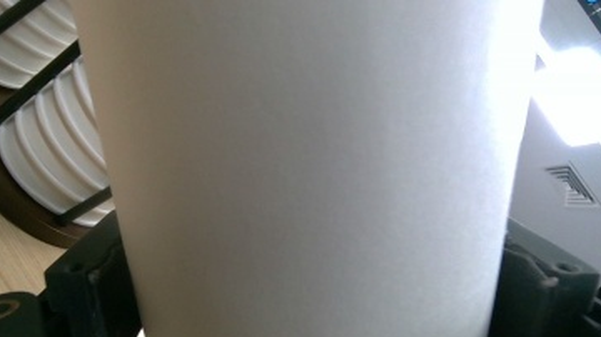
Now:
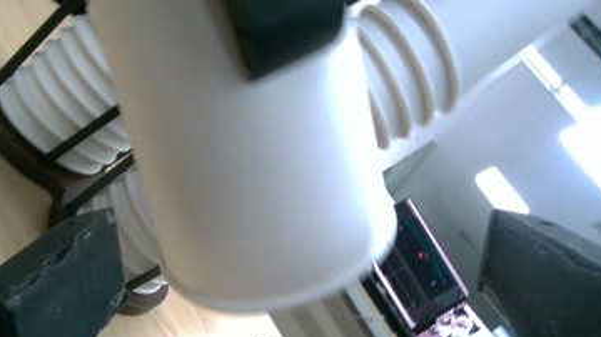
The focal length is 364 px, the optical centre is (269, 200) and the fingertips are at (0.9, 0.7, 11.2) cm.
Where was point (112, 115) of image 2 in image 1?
[32, 5]
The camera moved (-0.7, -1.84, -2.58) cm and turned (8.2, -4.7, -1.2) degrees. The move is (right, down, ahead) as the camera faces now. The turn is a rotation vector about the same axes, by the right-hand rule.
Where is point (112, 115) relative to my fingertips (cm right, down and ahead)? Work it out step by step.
Match in image 1: (32, 5)
Lens distortion: small
With the camera's turn undone = (32, 5) rotated by (-8.2, 4.7, 1.2) degrees = (88, 71)
Shift in y = 71 − 115 = -44 px
Pixels from centre = 71 − 200 = -129 px
Depth = (focal length × move down − pixels from centre × move ahead) ÷ shift = (364 × (-1.84) − (-129) × (-2.58)) ÷ (-44) = (-669.76 − 332.82) ÷ (-44) = -1002.58 ÷ (-44) = 22.8 cm
Right of the camera = (x − centre x) × depth ÷ focal length = (112 − 269) × 22.8 ÷ 364 = -9.8 cm
Down from the camera = (y − centre y) × depth ÷ focal length = (115 − 200) × 22.8 ÷ 364 = -5.3 cm
Offset = (right, down, depth) − fingertips = (-9.8, -5.3, 22.8) − (0.9, 0.7, 11.2) = (-10.7, -6.0, 11.6) cm
Would closing now pinch that exact spot? no
